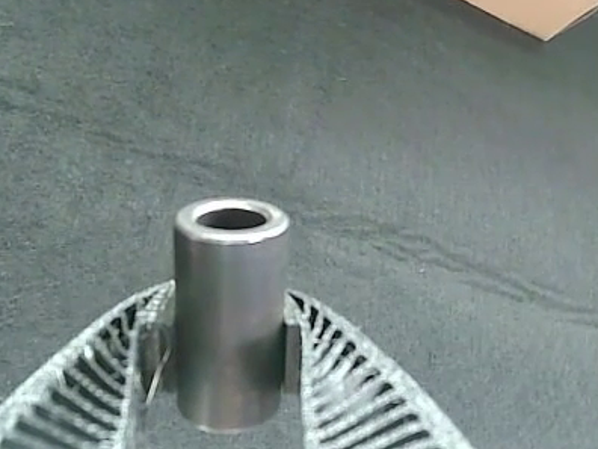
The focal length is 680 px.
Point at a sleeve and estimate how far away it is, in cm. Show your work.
Pixel: (231, 294)
Endpoints: (174, 315), (286, 315)
Span in the image = 286 - 174 = 112 px
True span ≈ 2.0 cm
Distance = focal length * true span / span in the image = 680 * 2.0 / 112 = 12.1 cm
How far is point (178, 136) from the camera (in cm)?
28.9
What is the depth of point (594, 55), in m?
0.488
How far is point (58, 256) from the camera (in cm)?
24.3
